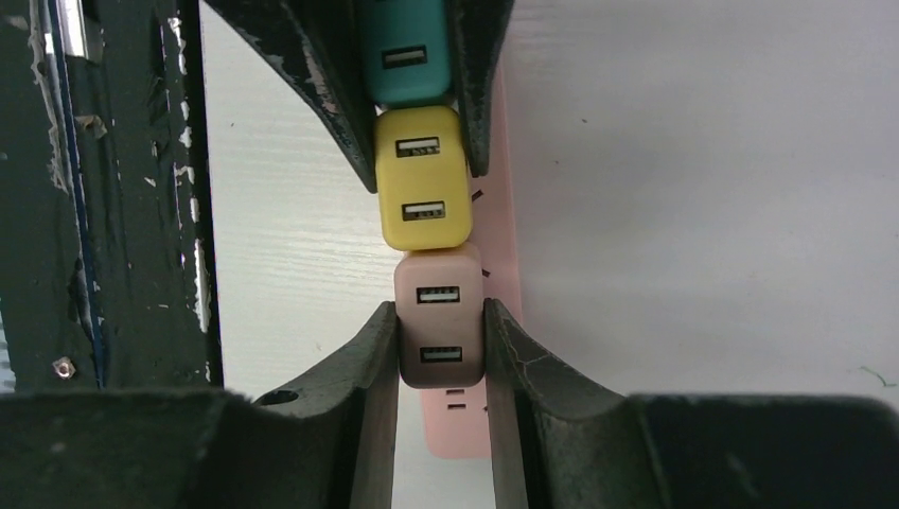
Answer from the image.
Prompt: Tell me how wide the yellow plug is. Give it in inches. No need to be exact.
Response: 1 inch

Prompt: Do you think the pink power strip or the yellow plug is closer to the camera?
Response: The yellow plug

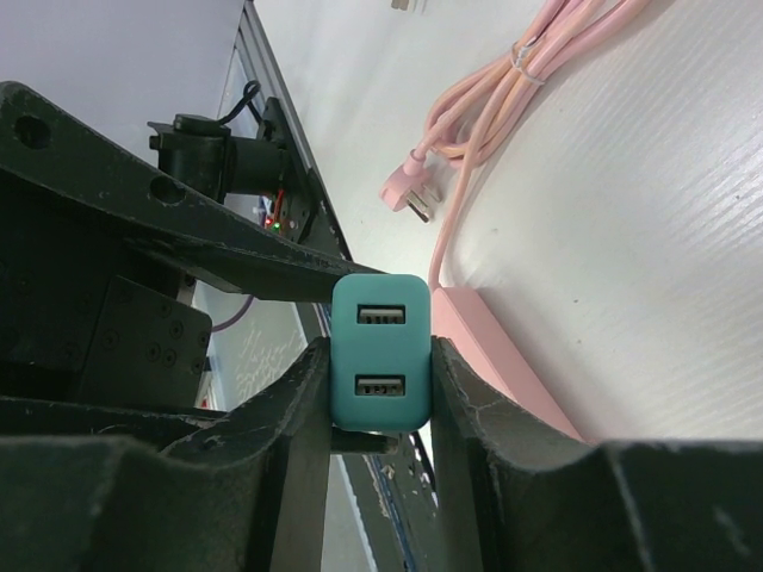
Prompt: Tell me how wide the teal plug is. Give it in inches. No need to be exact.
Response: 1 inch

